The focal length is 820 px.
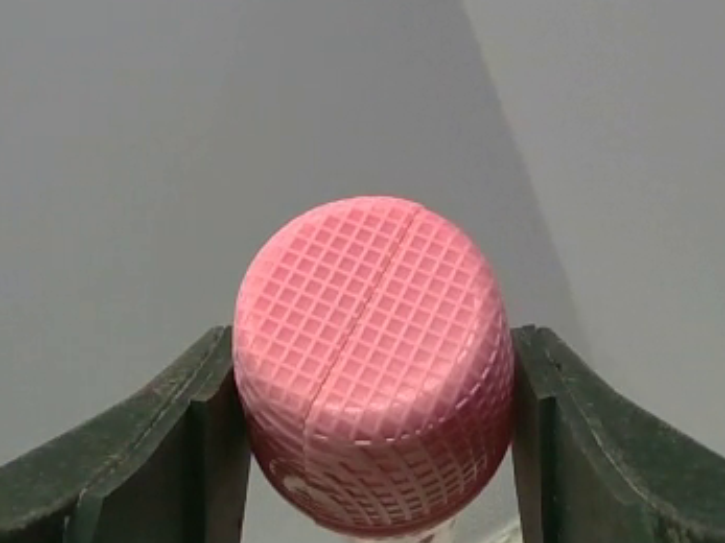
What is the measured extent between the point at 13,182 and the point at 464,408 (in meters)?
0.560

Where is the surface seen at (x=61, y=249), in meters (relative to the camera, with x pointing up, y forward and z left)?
(0.017, 0.624, 0.222)

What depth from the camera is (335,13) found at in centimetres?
62.4

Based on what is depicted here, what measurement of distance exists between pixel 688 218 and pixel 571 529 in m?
0.478

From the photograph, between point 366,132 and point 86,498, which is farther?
point 366,132

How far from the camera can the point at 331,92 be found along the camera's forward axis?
64.4 centimetres

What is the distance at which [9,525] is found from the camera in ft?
0.215

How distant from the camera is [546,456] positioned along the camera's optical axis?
4.06 inches

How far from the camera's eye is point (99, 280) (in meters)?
0.640

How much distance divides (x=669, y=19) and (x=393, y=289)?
1.271 feet

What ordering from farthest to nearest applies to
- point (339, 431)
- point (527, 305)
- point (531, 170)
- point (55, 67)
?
point (527, 305), point (531, 170), point (55, 67), point (339, 431)

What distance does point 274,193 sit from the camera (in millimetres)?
658

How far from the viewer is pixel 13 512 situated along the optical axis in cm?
7.3

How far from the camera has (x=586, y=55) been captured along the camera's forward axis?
53.6 cm

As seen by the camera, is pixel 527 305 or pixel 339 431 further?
pixel 527 305

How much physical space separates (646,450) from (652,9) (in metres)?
0.416

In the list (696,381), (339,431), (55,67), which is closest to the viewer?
(339,431)

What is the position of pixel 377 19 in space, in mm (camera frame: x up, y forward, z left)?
(197, 636, -12)

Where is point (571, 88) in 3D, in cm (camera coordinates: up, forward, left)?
(13.2, 57.8, -15.1)

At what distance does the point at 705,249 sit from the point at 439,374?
0.468 meters

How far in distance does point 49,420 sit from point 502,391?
620 millimetres

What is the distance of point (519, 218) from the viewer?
73.5 centimetres

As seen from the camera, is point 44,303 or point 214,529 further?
point 44,303
